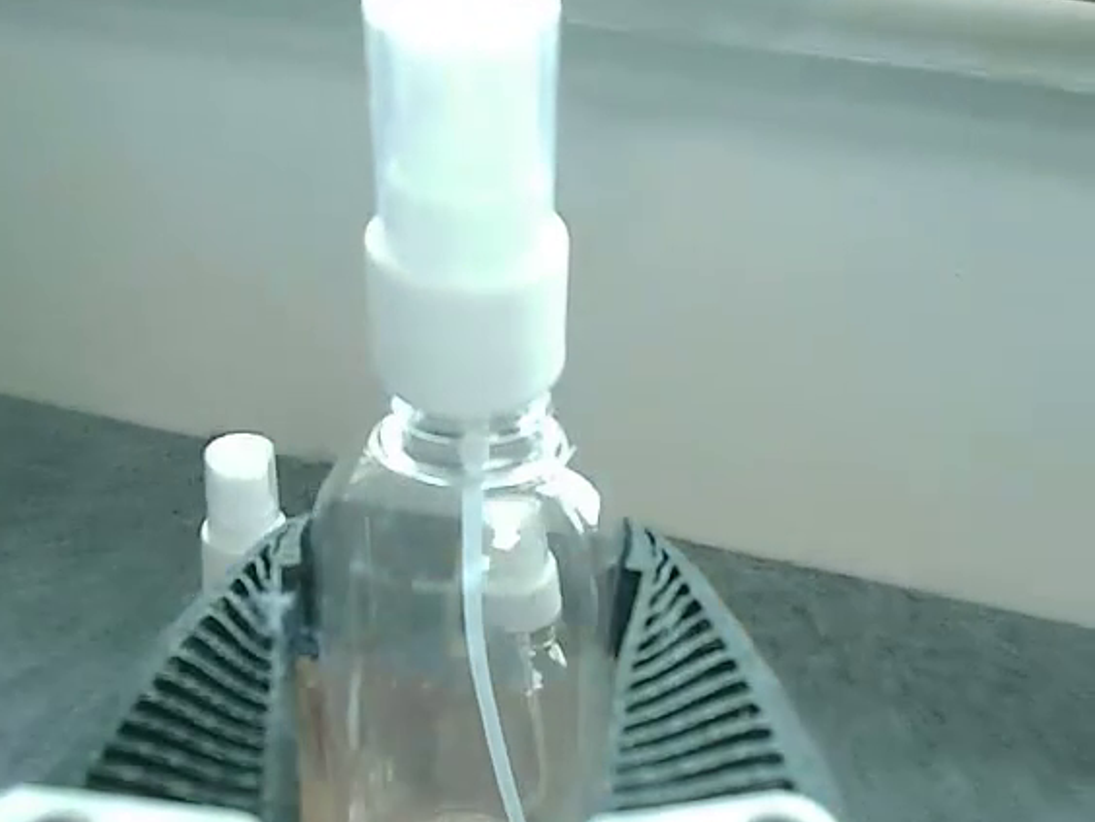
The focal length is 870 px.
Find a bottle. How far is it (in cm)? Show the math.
Location: (243, 488)
Edges: (206, 511), (280, 511)
Size in pixels = 280 - 206 = 74 px
Actual size: about 1.8 cm
Depth = focal length * actual size / size in pixels = 870 * 1.8 / 74 = 21.2 cm
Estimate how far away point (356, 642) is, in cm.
11.3
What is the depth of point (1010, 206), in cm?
34.9
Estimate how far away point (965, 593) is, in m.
0.42
